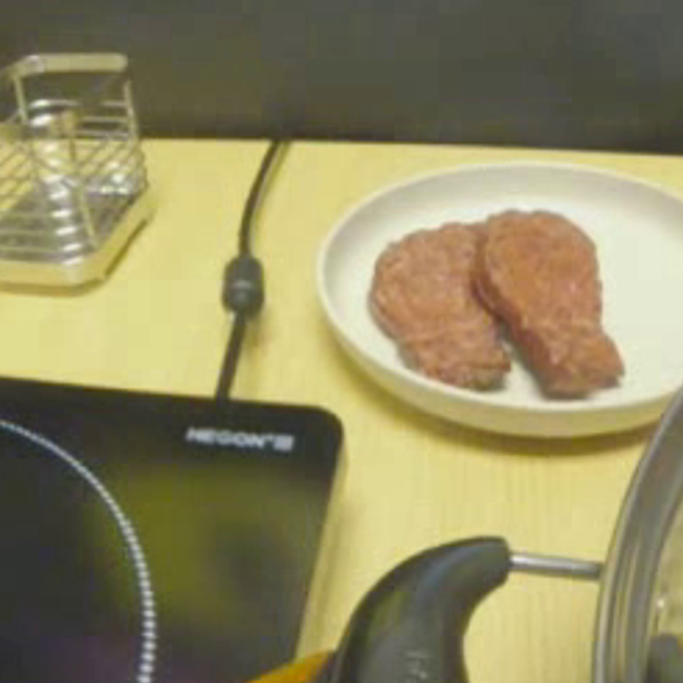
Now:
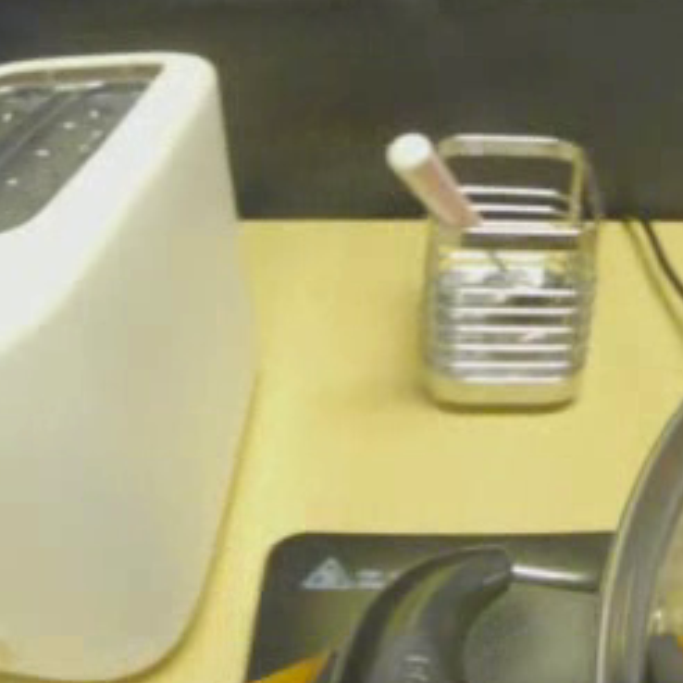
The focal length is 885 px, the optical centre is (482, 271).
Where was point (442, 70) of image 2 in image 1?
[96, 4]
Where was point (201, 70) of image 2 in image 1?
out of view
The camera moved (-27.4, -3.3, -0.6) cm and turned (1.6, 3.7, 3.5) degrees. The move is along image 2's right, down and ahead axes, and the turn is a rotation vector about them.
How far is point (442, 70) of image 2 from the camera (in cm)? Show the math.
Match in image 1: (96, 4)
Lens distortion: too large to triangulate
Depth ~ 52.7 cm
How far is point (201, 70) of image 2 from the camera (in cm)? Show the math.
Match in image 1: out of view, so can't triangulate
Depth ~ 35.4 cm
